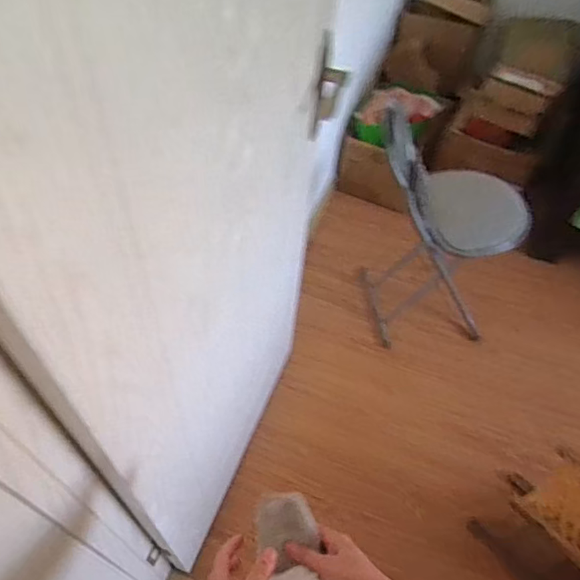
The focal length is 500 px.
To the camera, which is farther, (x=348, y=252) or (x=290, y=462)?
(x=348, y=252)

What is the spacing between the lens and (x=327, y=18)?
3.066 ft

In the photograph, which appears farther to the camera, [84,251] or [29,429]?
[29,429]

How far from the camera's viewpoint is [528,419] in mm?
2102

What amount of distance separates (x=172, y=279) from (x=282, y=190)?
0.483 m

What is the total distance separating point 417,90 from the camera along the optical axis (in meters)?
2.704

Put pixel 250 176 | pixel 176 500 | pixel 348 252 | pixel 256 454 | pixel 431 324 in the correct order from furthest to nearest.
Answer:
pixel 348 252 → pixel 431 324 → pixel 256 454 → pixel 176 500 → pixel 250 176

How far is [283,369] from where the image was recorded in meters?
1.838

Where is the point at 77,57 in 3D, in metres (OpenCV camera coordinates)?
(-0.143, -0.150, 0.342)

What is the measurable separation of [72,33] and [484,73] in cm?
256.7

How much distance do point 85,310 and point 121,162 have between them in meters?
0.130

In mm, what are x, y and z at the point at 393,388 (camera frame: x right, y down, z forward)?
(363, 372, 1840)

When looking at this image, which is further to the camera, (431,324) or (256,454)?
(431,324)

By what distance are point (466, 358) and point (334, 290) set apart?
0.603 metres

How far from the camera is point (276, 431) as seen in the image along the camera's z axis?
1748mm

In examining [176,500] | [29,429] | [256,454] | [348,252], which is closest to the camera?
[29,429]

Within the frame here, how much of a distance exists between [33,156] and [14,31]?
67 millimetres

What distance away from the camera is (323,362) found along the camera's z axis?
1.888 metres

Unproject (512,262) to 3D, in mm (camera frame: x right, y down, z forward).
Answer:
(872, -82, 2177)

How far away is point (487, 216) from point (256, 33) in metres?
1.285

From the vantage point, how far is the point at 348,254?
7.592ft

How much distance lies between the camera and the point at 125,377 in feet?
1.816

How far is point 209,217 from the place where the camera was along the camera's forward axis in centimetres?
69.2
